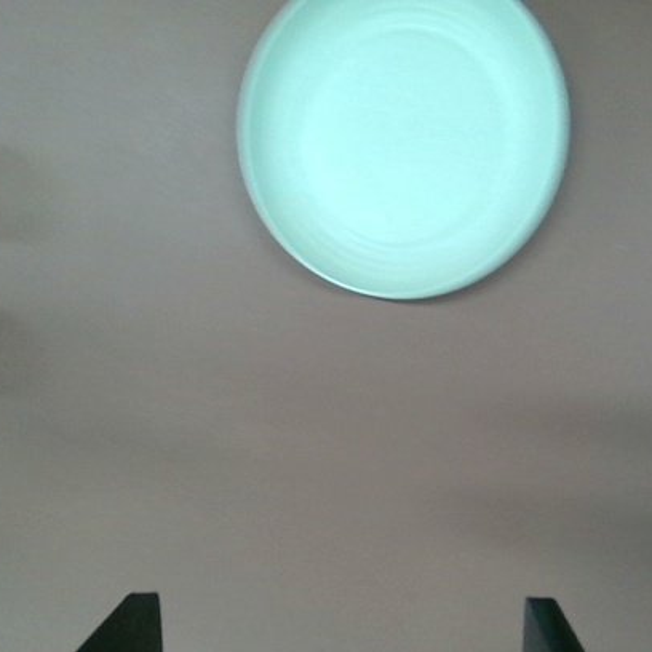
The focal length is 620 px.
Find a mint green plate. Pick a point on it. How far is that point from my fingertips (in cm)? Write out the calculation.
Where the fingertips would meet: pixel (348, 611), depth: about 16.4 cm
Mint green plate: pixel (405, 127), depth: about 45.0 cm
Ahead = object depth - fingertip depth = 45.0 - 16.4 = 28.6 cm
Right of the fingertips: about 2.2 cm
Down from the fingertips: about -24.9 cm
Total distance = sqrt(ahead^2 + right^2 + down^2) = sqrt(28.6^2 + 2.2^2 + (-24.9)^2) = 38.0 cm
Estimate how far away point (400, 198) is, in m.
0.46
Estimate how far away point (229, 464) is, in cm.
52.3
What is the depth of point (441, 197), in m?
0.46
